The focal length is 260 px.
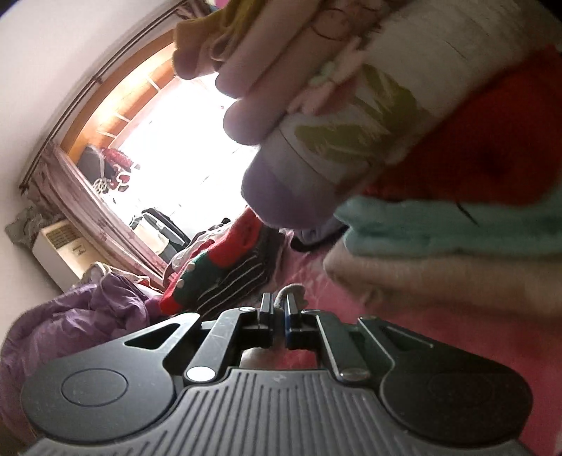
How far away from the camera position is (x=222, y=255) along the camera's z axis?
32.6cm

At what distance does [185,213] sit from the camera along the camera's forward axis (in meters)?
3.351

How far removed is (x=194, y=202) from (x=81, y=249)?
1.737 m

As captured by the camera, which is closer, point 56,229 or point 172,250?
point 56,229

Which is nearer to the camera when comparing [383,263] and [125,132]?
[383,263]

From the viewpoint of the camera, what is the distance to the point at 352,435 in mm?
37

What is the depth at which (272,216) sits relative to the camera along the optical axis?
113 millimetres

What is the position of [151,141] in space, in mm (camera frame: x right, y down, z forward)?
(-1742, -1312, 3128)

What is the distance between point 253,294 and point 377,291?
0.661ft

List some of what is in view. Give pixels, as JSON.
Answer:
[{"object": "sleeve", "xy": [289, 292]}]

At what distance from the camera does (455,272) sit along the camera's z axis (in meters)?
0.109

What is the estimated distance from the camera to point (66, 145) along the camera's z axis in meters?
1.866

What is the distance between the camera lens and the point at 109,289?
0.778 metres

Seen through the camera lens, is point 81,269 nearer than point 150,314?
No

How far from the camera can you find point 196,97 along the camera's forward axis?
3070mm

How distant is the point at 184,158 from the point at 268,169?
356.7cm

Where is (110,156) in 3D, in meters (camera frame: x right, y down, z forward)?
(-1.941, -0.931, 2.479)

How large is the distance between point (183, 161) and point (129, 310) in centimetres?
294.7
